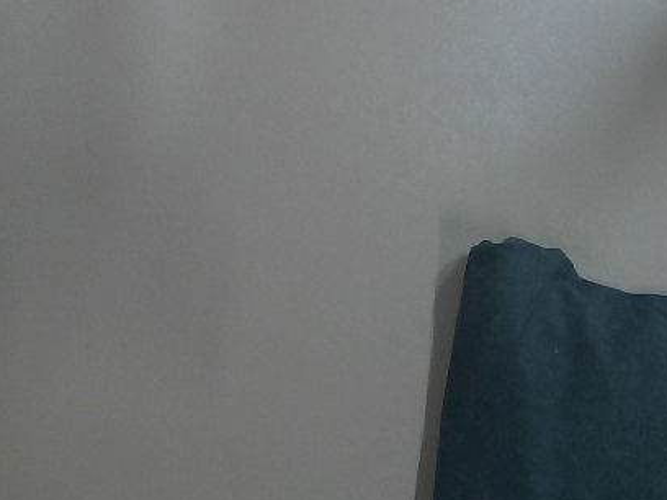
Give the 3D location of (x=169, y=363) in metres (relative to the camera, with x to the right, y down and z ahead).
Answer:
(-0.062, 0.043, 0.291)

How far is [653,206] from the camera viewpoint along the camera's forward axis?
14.33 inches

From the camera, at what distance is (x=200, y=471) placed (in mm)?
282

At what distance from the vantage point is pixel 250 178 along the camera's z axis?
1.055 ft

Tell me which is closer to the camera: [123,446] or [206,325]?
[123,446]

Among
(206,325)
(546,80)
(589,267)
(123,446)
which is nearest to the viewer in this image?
(123,446)

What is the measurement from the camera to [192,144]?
0.321 meters

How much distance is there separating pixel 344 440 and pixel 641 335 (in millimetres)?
147

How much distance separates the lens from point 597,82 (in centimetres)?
37.7

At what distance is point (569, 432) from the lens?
30.9cm

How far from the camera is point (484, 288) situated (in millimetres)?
322

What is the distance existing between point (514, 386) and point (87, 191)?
18.8 centimetres

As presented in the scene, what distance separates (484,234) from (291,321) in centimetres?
9.8

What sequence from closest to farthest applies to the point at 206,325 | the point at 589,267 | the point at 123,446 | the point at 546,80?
the point at 123,446, the point at 206,325, the point at 589,267, the point at 546,80

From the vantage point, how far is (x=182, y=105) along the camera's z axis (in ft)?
1.066

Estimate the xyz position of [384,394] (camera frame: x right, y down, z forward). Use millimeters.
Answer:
(21, 59, 306)

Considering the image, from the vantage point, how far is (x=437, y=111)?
352 mm

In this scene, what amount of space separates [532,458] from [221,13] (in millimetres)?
231

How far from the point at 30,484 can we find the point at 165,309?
77 millimetres

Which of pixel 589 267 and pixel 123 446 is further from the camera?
pixel 589 267

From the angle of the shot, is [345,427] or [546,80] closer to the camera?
[345,427]

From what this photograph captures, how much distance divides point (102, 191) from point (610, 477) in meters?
0.237

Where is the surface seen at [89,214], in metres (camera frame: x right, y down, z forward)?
(-0.094, -0.013, 0.302)
